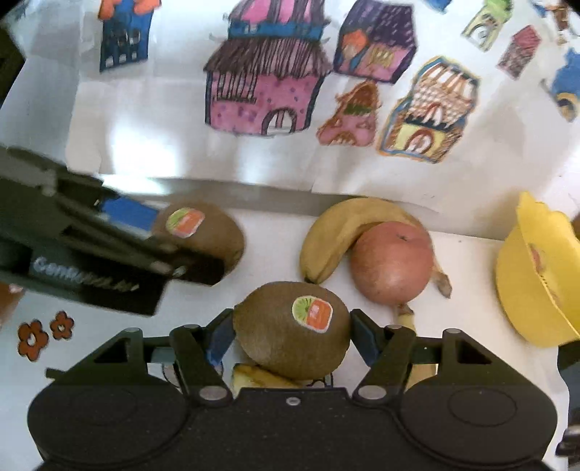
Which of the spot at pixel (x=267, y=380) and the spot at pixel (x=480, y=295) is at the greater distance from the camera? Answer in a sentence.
That would be the spot at pixel (x=480, y=295).
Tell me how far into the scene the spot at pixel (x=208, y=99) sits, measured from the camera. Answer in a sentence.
I'd estimate 15 centimetres.
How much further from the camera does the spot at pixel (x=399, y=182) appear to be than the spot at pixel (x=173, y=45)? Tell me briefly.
12 centimetres, approximately.
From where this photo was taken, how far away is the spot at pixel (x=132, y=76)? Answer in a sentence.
It's about 12 centimetres away.
